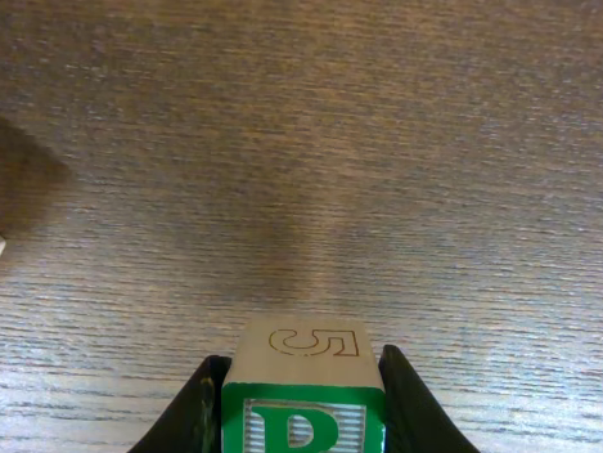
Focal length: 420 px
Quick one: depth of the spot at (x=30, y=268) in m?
0.132 metres, roughly.
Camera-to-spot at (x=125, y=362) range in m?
0.138 metres or so.
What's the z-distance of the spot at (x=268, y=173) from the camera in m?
Depth: 0.123 metres.
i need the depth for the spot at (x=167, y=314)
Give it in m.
0.134 metres or so.
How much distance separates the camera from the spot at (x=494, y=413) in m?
About 0.137 metres from the camera.
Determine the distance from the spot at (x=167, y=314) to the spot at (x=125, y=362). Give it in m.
I get 0.024 metres.
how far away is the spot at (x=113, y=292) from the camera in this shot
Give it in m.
About 0.133 metres.
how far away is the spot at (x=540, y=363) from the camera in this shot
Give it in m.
0.132 metres, roughly.
